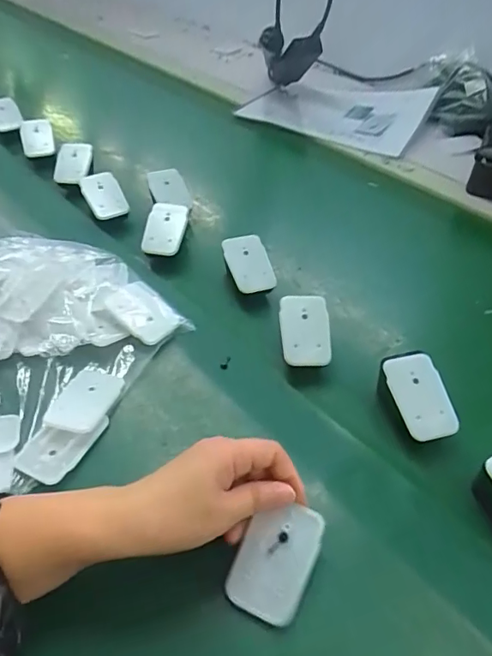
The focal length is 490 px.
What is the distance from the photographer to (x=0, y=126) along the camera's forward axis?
0.682 meters

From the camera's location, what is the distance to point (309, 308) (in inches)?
17.42

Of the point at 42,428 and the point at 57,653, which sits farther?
the point at 42,428

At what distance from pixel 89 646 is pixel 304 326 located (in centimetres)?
28.2

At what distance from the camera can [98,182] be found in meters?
0.574

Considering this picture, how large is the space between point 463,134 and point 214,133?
39.1 centimetres

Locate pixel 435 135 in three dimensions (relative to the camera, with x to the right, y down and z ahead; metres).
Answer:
(0.285, -0.290, 0.734)

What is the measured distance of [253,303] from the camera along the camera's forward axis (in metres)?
0.499

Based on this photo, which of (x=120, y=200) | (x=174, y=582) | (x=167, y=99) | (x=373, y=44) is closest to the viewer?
(x=174, y=582)

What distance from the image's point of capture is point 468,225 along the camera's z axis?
676mm

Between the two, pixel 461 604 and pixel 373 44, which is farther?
pixel 373 44

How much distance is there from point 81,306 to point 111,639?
0.267 meters

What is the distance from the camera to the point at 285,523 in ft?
1.040

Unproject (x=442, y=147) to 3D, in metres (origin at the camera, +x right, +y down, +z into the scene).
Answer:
(0.288, -0.264, 0.713)

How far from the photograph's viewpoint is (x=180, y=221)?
529 millimetres

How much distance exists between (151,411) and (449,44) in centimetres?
98.9

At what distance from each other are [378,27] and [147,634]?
0.944 meters

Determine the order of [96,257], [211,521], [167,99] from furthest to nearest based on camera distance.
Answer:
1. [167,99]
2. [96,257]
3. [211,521]

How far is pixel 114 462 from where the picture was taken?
36.9 cm

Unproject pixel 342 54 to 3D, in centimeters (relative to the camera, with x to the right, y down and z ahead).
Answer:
(16.9, -48.0, 85.4)

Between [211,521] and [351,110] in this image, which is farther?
[351,110]

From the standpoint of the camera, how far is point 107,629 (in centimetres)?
29.4

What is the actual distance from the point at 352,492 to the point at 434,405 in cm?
9.5
